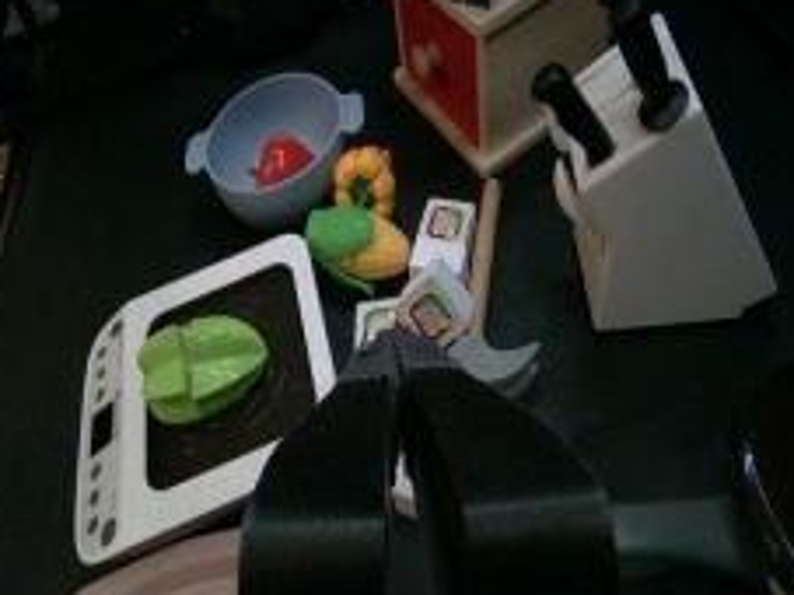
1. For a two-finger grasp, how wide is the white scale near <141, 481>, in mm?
About 184 mm
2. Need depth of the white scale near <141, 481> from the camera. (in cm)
About 35 cm
